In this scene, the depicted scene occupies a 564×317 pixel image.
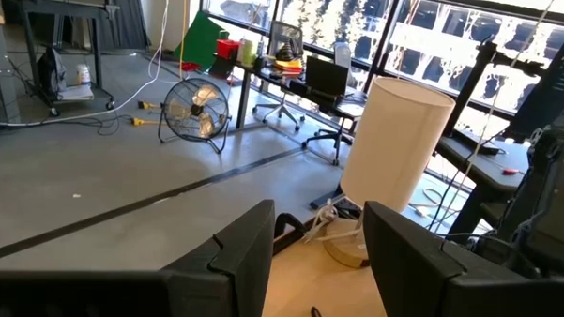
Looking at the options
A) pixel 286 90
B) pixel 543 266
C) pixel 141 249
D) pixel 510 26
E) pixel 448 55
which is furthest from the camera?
pixel 448 55

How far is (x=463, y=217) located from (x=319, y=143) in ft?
7.99

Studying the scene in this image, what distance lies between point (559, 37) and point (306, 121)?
2524 mm

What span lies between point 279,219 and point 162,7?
4.97 m

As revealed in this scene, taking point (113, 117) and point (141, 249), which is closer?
point (141, 249)

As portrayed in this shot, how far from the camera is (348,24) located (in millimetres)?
3439

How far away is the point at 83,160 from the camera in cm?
224.5

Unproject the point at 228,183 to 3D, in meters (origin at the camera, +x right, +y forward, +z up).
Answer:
(-0.419, 2.410, -0.197)

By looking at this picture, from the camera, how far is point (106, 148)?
2.44 metres

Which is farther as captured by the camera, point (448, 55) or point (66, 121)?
point (448, 55)

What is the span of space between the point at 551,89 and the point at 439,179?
7.134ft

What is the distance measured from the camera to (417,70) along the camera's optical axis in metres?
3.17

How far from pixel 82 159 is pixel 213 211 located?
1078 millimetres

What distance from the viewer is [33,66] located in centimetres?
271.4

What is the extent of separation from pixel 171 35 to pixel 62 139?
308.5 cm

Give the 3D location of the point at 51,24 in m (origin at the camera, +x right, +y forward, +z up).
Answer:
(-2.632, 3.513, 1.526)

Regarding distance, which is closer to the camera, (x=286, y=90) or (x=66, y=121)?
(x=286, y=90)

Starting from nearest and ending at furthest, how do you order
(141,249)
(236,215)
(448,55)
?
(141,249) → (236,215) → (448,55)

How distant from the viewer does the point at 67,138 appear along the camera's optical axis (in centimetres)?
245.5

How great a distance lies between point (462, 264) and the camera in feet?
0.20

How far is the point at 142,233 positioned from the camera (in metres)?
1.76

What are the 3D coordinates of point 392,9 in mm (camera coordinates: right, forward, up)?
(1155, 3117, 1547)

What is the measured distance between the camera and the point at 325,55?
3.67 meters
